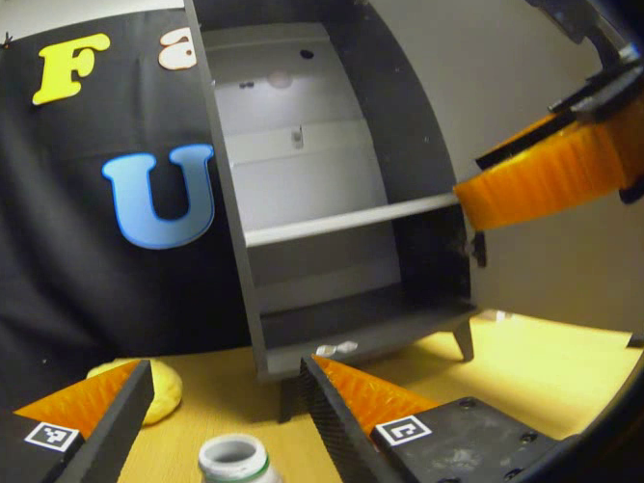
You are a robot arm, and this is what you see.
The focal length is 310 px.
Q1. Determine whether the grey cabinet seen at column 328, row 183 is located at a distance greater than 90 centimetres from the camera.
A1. no

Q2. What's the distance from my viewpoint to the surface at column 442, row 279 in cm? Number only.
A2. 56.5

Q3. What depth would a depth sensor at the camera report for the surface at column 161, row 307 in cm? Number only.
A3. 73.6

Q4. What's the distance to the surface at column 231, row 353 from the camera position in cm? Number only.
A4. 77.2

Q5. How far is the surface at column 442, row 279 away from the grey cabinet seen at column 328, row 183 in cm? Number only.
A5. 35.2

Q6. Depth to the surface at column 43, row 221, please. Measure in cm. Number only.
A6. 59.2

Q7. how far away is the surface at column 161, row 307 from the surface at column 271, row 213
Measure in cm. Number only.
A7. 42.1

